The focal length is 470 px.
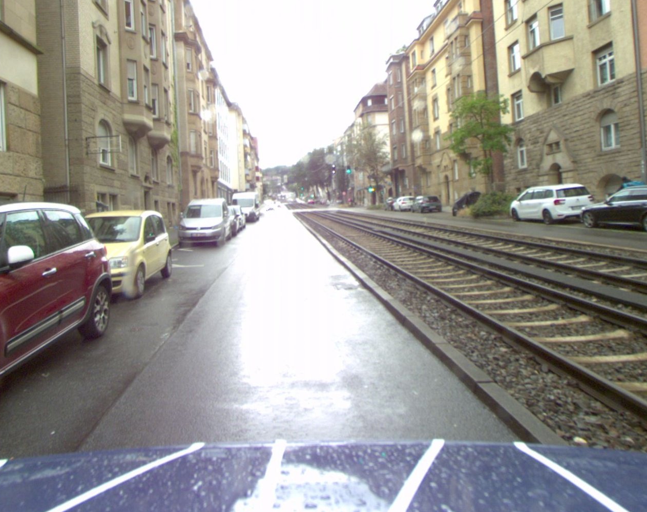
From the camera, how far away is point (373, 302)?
774 centimetres

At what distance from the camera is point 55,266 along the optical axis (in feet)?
14.7

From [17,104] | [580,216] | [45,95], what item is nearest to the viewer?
[17,104]

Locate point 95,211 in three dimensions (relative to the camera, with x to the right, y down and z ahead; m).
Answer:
(-8.39, -1.65, 16.21)

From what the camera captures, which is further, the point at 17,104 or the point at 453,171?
the point at 453,171

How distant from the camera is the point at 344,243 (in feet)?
57.9

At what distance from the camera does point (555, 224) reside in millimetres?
20715

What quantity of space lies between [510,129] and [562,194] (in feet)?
31.1

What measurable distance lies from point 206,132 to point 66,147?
28293 mm

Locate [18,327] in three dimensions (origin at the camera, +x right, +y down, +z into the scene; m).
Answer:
(-2.57, 0.59, 3.76)

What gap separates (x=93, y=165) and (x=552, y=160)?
2502 cm

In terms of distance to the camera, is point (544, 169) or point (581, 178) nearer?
point (581, 178)

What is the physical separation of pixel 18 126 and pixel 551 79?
86.1 feet

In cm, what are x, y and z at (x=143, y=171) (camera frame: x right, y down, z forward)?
(-908, -422, 2224)

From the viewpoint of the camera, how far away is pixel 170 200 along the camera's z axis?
27.6 m

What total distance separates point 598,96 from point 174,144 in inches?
949

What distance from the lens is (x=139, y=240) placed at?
8175mm

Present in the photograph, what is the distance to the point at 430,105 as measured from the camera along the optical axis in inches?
1934

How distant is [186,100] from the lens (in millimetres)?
33878

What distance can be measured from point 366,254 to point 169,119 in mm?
17139

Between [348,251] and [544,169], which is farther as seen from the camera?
[544,169]

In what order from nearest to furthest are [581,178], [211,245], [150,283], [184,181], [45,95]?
[150,283] < [45,95] < [211,245] < [581,178] < [184,181]

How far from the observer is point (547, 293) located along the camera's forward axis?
819 centimetres
